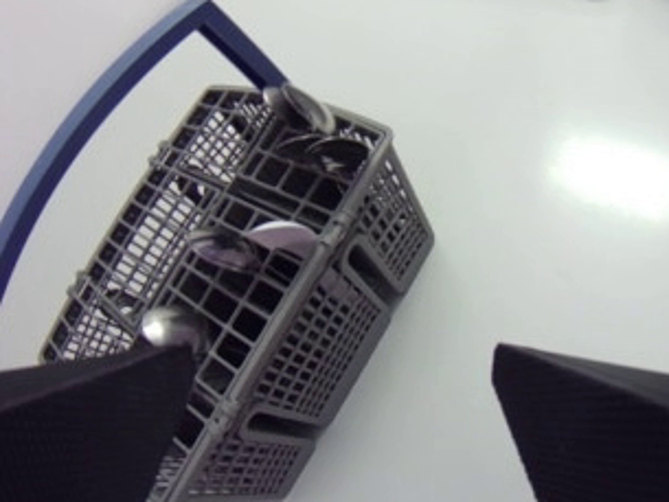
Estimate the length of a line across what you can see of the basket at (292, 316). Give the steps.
Real size ≈ 18.1 cm
Edge pixels: (115, 221), (361, 370)
Size in pixels = √((361 − 115)² + (370 − 221)²) = 288 px
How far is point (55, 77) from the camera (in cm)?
54.5
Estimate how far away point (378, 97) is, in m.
0.415
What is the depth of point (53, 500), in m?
0.054
